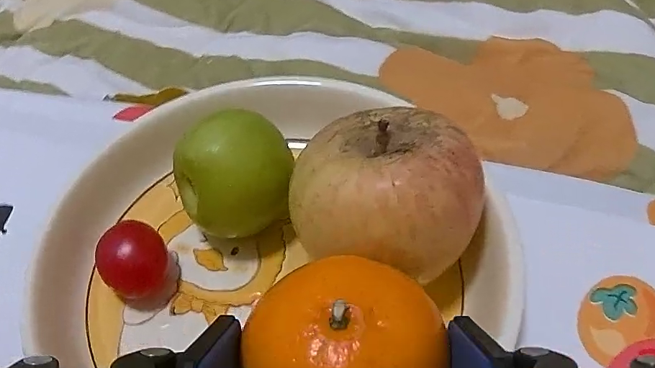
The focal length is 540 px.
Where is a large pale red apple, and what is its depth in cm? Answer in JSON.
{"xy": [388, 194], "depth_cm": 17.5}
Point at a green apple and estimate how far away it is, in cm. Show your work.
Position in the image: (232, 172)
Edge pixels: (201, 119), (267, 228)
Apparent size = √((267 − 201)² + (228 − 119)²) = 127 px
True size ≈ 5.2 cm
Distance from the camera = focal length × true size ÷ apparent size = 540 × 5.2 ÷ 127 = 22.1 cm
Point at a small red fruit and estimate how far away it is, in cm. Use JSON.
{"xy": [132, 258], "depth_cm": 20.3}
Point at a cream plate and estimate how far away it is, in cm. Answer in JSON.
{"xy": [58, 225], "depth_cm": 21.3}
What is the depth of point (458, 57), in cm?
60.1
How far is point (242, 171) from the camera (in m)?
0.205
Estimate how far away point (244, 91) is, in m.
0.258
